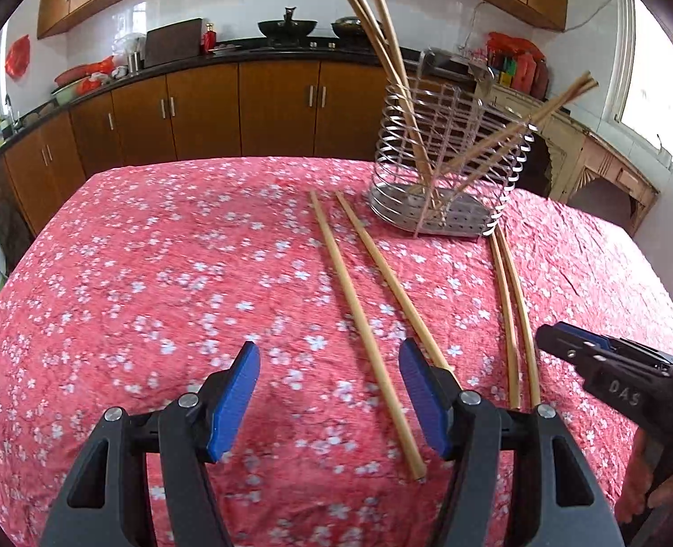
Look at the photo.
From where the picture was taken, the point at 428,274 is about 21.4 cm away.
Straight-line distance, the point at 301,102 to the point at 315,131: 17.0 cm.
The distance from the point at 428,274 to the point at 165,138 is 151.1 cm.
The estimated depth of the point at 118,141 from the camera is 105.6 cm.
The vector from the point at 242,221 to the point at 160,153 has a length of 142.6 cm.
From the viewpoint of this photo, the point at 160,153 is 118.2 cm away.
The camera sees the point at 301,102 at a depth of 111.1 cm.
